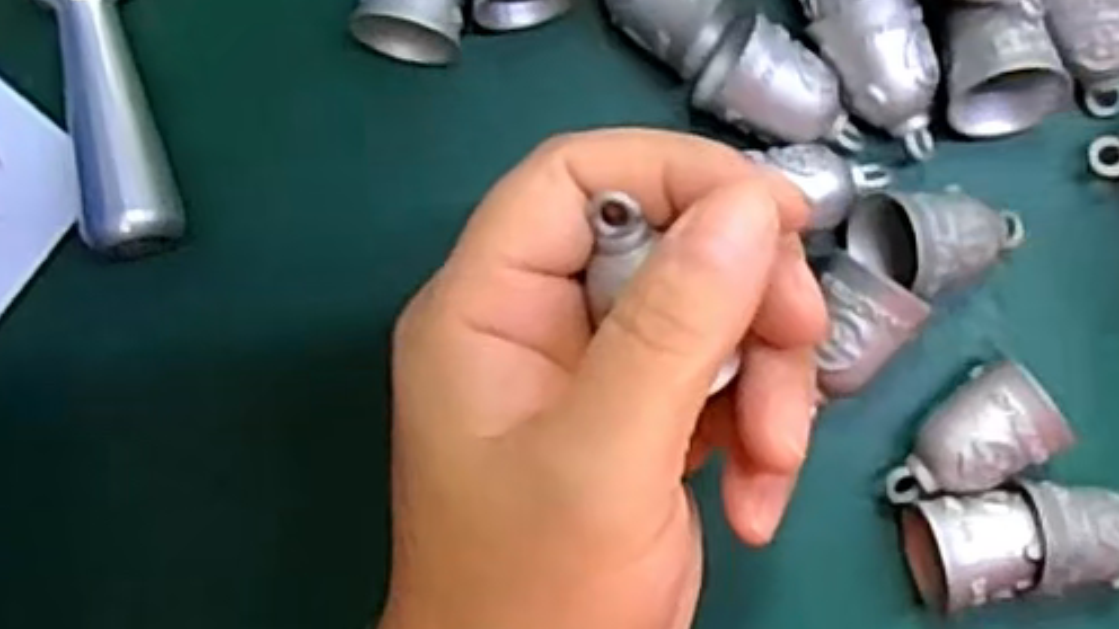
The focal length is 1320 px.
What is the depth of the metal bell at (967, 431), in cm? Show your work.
Edge pixels: (892, 505), (1042, 384)
True size ≈ 4.1 cm
Size in pixels = sqrt((1042 - 892)^2 + (505 - 384)^2) = 193 px
Depth = focal length * true size / size in pixels = 1320 * 4.1 / 193 = 28.0 cm
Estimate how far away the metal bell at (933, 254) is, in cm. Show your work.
Edge pixels: (841, 239), (1022, 239)
True size ≈ 3.9 cm
Size in pixels = 1022 - 841 = 181 px
Depth = focal length * true size / size in pixels = 1320 * 3.9 / 181 = 28.4 cm
